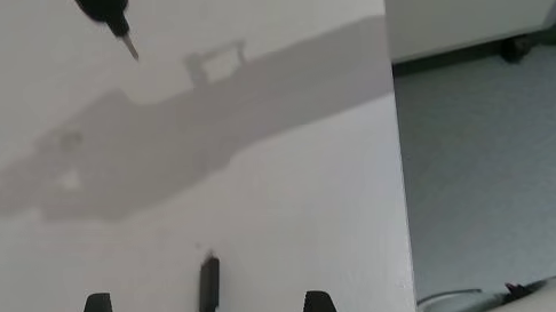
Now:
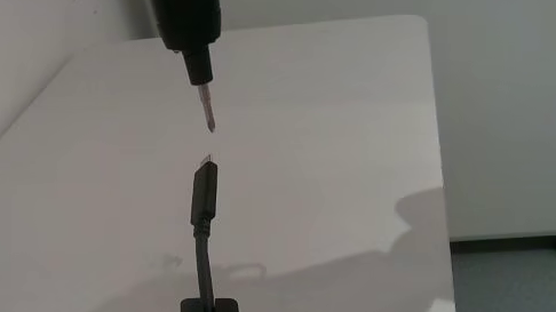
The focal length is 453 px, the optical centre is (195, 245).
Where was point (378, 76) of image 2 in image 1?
out of view
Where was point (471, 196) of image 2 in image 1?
[416, 8]
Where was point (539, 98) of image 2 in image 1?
out of view
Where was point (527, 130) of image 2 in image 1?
out of view
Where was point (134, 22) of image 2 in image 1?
out of view
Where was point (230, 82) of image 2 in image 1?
out of view
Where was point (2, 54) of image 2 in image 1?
out of view
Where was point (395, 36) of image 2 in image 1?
out of view
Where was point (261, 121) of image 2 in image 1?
out of view
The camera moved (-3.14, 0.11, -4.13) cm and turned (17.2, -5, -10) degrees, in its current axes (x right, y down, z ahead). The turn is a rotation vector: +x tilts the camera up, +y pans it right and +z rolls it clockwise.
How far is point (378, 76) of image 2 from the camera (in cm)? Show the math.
In image 1: out of view, so can't triangulate
Depth by eye ≈ 48.8 cm
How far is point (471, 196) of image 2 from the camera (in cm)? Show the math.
In image 1: (416, 8)
Lens distortion: small
Corrected for the turn = (416, 8) rotated by (-17.2, 5, 10) degrees = (469, 196)
Disparity in x = 469 - 471 = -2 px, too small to triangulate
Depth by eye ≈ 104.7 cm
